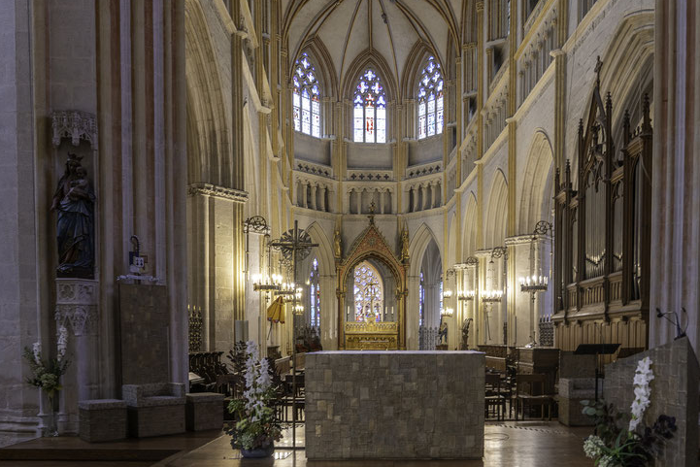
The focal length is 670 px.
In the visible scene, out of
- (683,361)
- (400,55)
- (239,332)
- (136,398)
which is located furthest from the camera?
(400,55)

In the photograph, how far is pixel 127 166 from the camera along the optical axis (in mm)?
8887

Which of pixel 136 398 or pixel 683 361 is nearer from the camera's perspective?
pixel 683 361

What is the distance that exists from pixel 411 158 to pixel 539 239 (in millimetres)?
18033

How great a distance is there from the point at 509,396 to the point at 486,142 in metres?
15.8

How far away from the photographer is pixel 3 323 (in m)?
8.10

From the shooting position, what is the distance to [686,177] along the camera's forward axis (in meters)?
9.35

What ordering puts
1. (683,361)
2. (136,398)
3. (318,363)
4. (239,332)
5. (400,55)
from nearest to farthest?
(683,361) → (318,363) → (136,398) → (239,332) → (400,55)

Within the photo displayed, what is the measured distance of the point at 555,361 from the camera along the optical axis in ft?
43.4

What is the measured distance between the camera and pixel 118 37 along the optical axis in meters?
8.93

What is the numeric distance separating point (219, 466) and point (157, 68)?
6.05 m

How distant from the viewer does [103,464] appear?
7.01 metres

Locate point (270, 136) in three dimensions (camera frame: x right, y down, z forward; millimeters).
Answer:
(-3045, -3705, 25814)

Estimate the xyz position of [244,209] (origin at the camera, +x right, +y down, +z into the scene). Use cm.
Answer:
(-268, -61, 1702)

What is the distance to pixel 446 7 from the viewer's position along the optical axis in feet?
104

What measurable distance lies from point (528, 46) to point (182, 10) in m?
13.0

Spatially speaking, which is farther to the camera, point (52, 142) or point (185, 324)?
point (185, 324)

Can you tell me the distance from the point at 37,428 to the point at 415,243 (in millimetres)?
29908

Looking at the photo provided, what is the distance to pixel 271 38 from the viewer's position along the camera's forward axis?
1026 inches

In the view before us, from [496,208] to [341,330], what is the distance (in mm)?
13017

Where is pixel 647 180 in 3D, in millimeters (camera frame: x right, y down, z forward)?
(4727, -847, 10846)

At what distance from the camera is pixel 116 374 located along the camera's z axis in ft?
28.0
